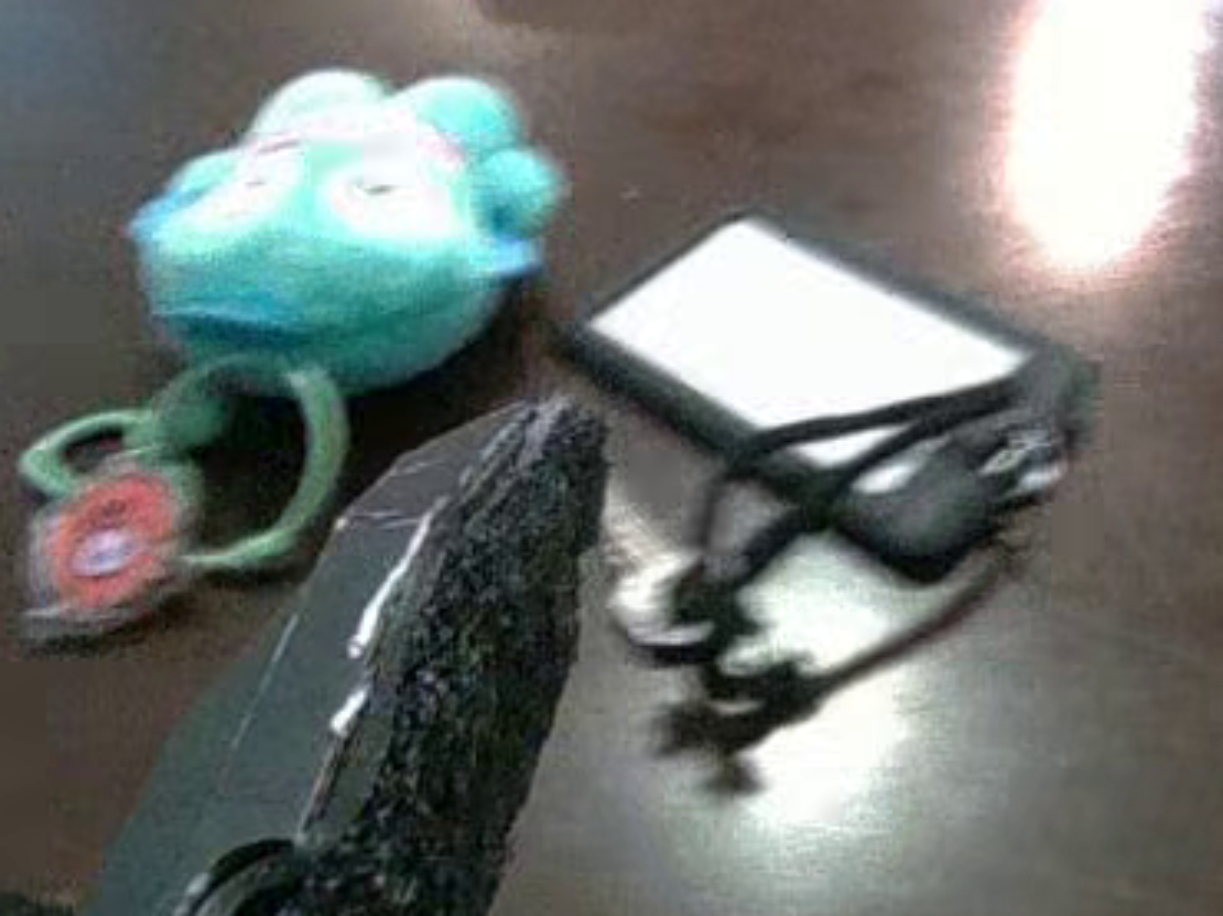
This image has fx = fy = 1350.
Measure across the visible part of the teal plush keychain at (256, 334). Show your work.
Real span ≈ 14.3 cm
Opposite edges: (26, 605), (472, 81)
Span in pixels = √((472 − 26)² + (605 − 81)²) = 688 px
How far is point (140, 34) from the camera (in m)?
0.404
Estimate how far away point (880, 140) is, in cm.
36.2
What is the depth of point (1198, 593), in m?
0.245
